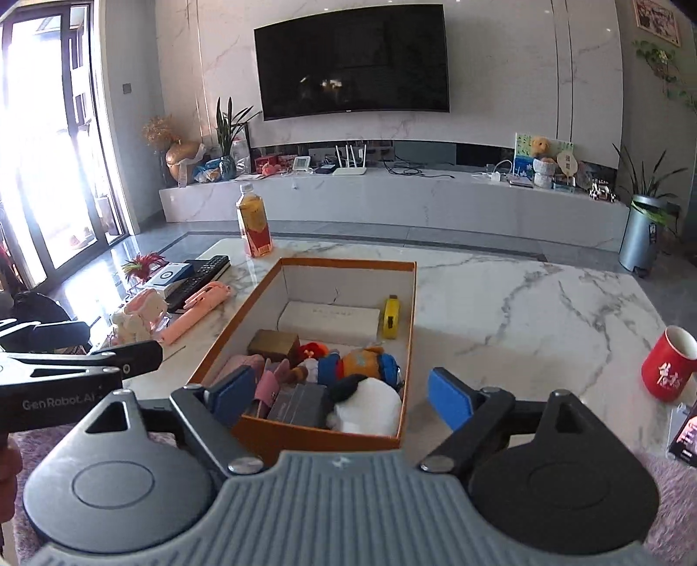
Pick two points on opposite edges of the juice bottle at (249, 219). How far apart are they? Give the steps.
Physical span ≈ 6.9 cm
Opposite edges: (238, 222), (266, 216)
Span in pixels = √((266 - 238)² + (222 - 216)²) = 29 px
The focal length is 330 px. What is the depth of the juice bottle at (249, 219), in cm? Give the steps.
Distance from the camera = focal length · physical span / span in pixels = 330 · 6.9 / 29 = 78.5 cm
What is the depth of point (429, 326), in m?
0.527
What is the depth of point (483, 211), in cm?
173.4
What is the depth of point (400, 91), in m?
1.642
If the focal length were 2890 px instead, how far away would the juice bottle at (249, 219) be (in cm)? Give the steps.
Distance from the camera = focal length · physical span / span in pixels = 2890 · 6.9 / 29 = 687.6 cm
